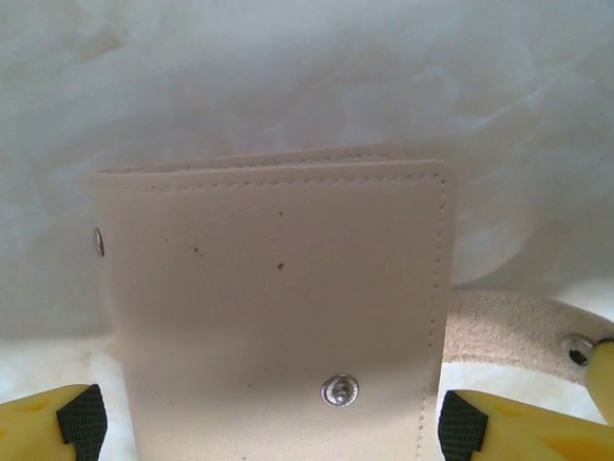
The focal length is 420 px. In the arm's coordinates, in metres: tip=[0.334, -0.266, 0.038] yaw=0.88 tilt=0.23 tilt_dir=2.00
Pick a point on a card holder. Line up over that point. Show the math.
Card holder: pixel (276, 286)
Where the gripper would land: (272, 405)
Gap right in the image ≈ 0.001 m
Gap up in the image ≈ 0.029 m
Image right, in the arm's axes = (cos(yaw), sin(yaw)) = (cos(0.88), sin(0.88)) = (0.637, 0.771)
Image up, in the arm's axes = (-sin(yaw), cos(yaw)) = (-0.771, 0.637)
Move = gap right * image right + gap up * image up = 0.001 * (0.637, 0.771) + 0.029 * (-0.771, 0.637) = (-0.022, 0.019) m
Goal = tip + move = (0.334, -0.266) + (-0.022, 0.019) = (0.312, -0.247) m
Distance to move = sqrt((-0.022)^2 + 0.019^2) = 0.029 m
Lined up to begin with (within 0.02 m)? 0.029 >= 0.02, so no
